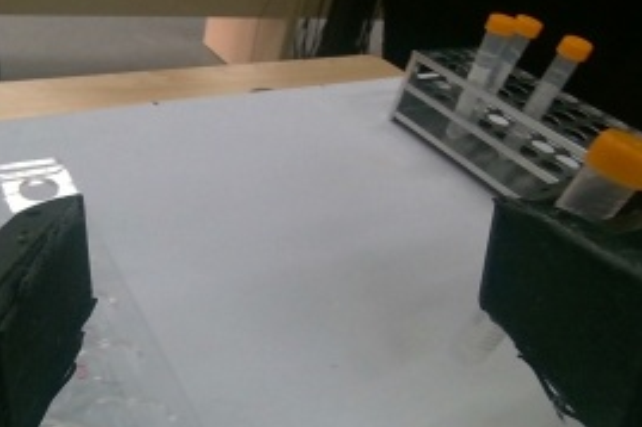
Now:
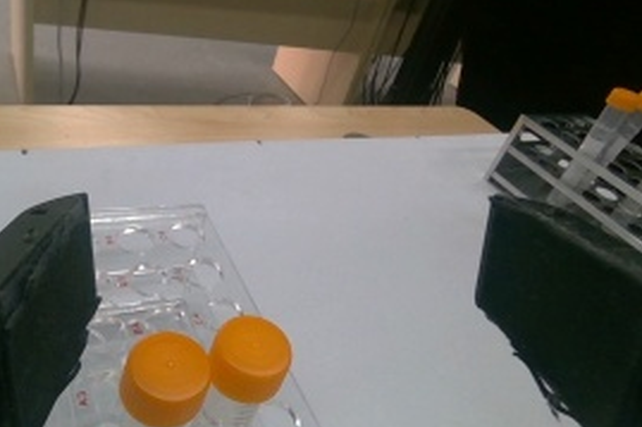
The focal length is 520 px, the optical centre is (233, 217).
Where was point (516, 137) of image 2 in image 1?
[412, 74]
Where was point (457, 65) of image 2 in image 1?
[379, 22]
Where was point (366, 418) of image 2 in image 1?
[258, 356]
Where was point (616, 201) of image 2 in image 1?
[508, 126]
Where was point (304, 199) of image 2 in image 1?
[202, 154]
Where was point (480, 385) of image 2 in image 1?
[376, 311]
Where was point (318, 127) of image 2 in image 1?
[224, 86]
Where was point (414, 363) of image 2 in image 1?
[309, 299]
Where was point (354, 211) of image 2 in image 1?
[254, 161]
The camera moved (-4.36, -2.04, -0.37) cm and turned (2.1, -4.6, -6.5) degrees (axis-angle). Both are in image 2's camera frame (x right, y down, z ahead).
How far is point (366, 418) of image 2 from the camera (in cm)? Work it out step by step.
Same point in image 1: (258, 356)
Lens distortion: small
Corrected for the turn = (258, 356) rotated by (-2.1, 4.6, 6.5) degrees = (283, 382)
Disparity in x = 283 - 366 = -83 px
Pixels from centre = 283 - 233 = 50 px
Depth = (focal length × move right - pixels from centre × move ahead) / disparity = (520 × (-4.36) - 50 × (-0.37)) / (-83) = (-2267.2 - (-18.5)) / (-83) = -2248.7 / (-83) = 27.1 cm
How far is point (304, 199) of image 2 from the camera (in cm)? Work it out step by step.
Same point in image 1: (202, 154)
Lens distortion: small
Corrected for the turn = (202, 154) rotated by (-2.1, 4.6, 6.5) degrees = (250, 173)
Disparity in x = 250 - 304 = -54 px
Pixels from centre = 250 - 233 = 17 px
Depth = (focal length × move right - pixels from centre × move ahead) / disparity = (520 × (-4.36) - 17 × (-0.37)) / (-54) = (-2267.2 - (-6.29)) / (-54) = -2260.91 / (-54) = 41.9 cm
